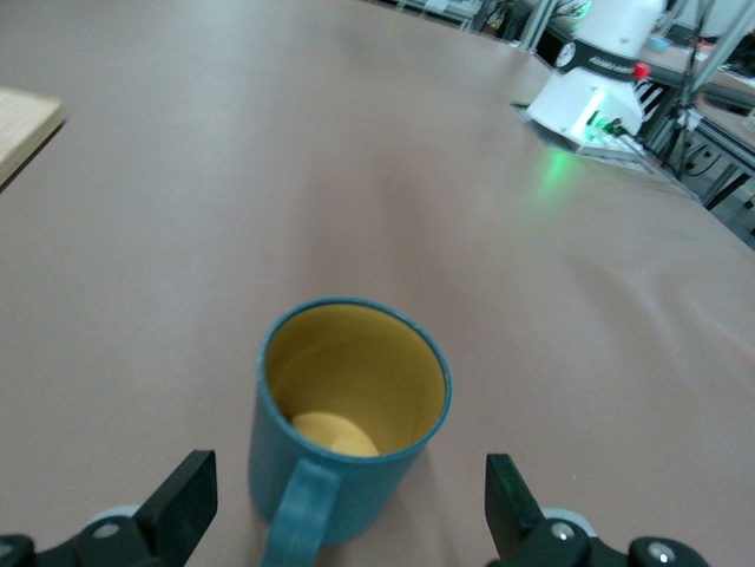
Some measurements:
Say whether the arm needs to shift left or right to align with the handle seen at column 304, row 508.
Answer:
Left.
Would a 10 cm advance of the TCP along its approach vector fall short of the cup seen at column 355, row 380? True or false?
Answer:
False.
